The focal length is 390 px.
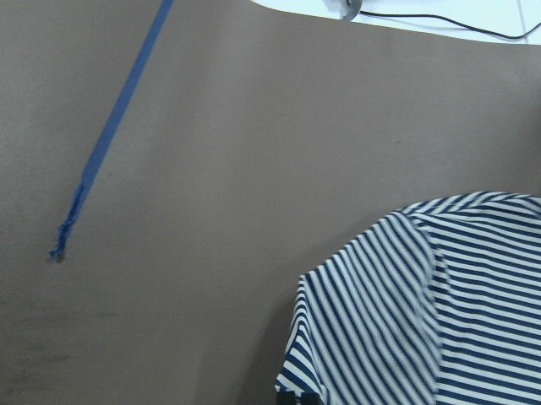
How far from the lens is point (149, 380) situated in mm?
214

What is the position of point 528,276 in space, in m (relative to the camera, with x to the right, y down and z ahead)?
(0.164, 0.046, 0.250)

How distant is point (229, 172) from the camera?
0.276 m

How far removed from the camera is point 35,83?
305 mm

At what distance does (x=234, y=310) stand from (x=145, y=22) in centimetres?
26.1

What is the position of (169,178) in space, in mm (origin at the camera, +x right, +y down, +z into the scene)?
(-70, -18, 272)

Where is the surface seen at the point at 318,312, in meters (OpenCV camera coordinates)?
(0.027, 0.061, 0.222)

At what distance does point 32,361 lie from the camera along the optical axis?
0.216m

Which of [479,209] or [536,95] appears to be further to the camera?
[536,95]

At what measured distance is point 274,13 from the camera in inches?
13.91

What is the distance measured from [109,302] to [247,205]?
0.103 m

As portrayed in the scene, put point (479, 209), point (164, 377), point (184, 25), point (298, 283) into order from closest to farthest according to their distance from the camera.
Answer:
point (164, 377) → point (298, 283) → point (479, 209) → point (184, 25)

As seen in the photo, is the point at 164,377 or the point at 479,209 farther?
the point at 479,209

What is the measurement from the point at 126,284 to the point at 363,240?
5.80 inches

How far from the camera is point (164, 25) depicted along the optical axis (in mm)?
340

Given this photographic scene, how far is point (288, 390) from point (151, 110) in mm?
221

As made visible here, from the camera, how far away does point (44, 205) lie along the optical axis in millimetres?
258

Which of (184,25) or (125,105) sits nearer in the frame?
(125,105)

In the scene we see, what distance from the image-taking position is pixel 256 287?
0.787 ft

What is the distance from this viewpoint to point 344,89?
12.46 inches

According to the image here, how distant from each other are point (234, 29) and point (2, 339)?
0.285 meters

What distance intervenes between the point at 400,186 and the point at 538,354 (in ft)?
0.425

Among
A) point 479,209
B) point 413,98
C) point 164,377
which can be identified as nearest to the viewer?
point 164,377
